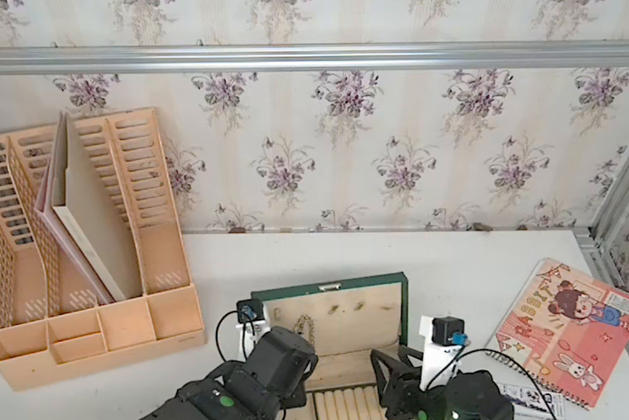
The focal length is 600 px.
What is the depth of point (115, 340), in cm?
103.0
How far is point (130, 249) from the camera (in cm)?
107.7
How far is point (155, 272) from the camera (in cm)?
116.8
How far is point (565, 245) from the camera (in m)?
1.23
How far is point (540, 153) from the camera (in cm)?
115.4
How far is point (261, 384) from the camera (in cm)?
64.6
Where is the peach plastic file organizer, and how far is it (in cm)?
(70, 231), 87.6 cm
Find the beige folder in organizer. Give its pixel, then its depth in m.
(89, 208), 1.029 m
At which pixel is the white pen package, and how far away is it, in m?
(529, 403), 0.970 m
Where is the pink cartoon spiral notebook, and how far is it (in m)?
(567, 331), 1.073 m
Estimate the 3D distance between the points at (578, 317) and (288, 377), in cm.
67.9
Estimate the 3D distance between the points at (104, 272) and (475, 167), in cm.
71.4
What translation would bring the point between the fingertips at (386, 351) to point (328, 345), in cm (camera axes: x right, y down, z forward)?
-7.4, -0.1, 8.3
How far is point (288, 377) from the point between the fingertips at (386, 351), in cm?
22.0
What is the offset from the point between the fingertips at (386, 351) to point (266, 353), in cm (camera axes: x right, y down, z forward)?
-15.7, -1.8, -18.7
